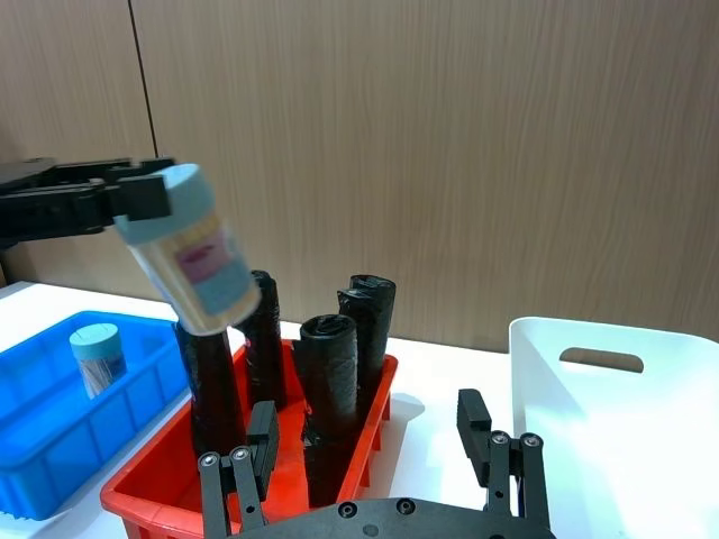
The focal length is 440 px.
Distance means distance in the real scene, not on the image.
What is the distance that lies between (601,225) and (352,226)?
0.31 meters

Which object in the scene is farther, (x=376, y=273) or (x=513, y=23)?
(x=376, y=273)

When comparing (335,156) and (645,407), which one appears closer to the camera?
(645,407)

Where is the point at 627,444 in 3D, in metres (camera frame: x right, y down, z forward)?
(0.269, 0.174, 0.438)

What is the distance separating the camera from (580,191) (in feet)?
1.66

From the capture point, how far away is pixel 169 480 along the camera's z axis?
0.37m

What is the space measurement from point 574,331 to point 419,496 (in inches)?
8.79

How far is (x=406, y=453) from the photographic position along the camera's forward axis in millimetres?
442

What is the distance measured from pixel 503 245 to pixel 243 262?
39.9cm

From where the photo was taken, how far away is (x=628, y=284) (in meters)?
0.53

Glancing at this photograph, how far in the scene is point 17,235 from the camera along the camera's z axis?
6.83 inches

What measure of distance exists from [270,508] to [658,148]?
53.0 cm

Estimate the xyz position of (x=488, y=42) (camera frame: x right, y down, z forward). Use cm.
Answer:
(14.3, -25.1, 48.3)

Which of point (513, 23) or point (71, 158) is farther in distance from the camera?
point (71, 158)

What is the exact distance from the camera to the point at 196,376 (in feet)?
1.20

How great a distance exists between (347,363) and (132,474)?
0.18 m

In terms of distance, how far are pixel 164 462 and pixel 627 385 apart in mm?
445

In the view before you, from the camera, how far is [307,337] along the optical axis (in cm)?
33.6

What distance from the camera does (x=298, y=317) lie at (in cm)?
69.3

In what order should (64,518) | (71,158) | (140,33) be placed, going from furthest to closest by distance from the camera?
(71,158)
(140,33)
(64,518)

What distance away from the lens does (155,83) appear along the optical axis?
624 millimetres

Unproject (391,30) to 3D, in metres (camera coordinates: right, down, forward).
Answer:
(0.039, -0.277, 0.509)

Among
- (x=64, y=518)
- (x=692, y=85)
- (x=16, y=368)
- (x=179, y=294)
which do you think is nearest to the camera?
(x=179, y=294)
